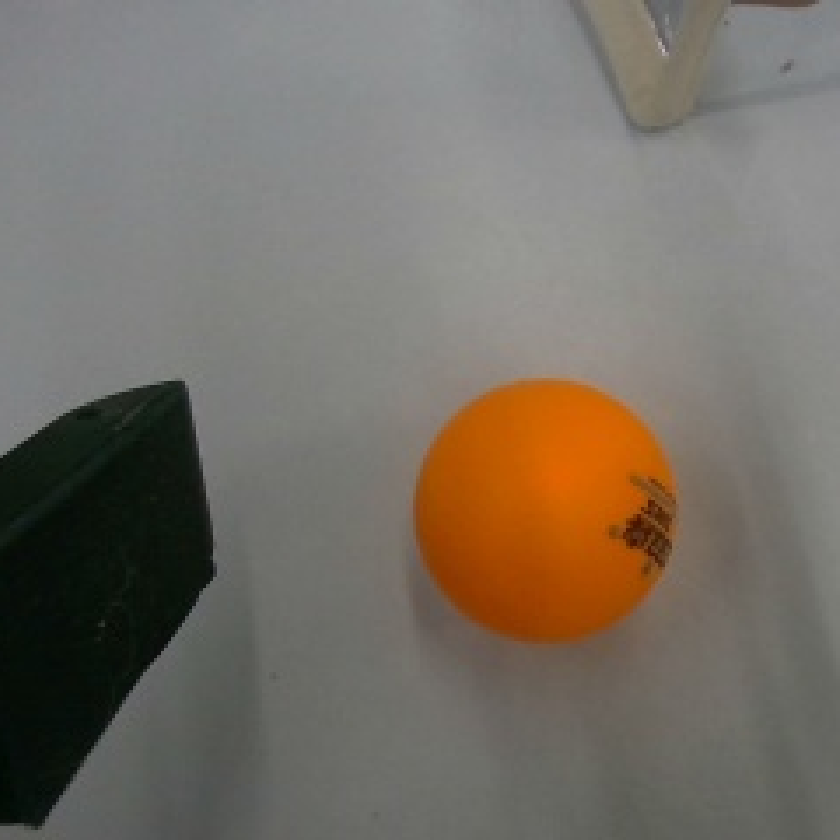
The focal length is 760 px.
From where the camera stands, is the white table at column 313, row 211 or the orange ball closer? orange ball
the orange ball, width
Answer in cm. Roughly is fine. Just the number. 4
